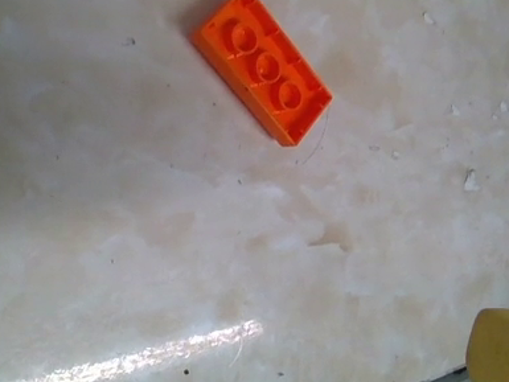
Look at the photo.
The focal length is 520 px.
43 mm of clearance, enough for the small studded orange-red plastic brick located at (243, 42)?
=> yep
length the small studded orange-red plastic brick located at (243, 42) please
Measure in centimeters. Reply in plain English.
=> The object referred to as the small studded orange-red plastic brick located at (243, 42) is roughly 6.2 cm long.
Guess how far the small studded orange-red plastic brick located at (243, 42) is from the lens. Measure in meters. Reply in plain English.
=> The z-distance from the camera to the small studded orange-red plastic brick located at (243, 42) is 0.217 m.
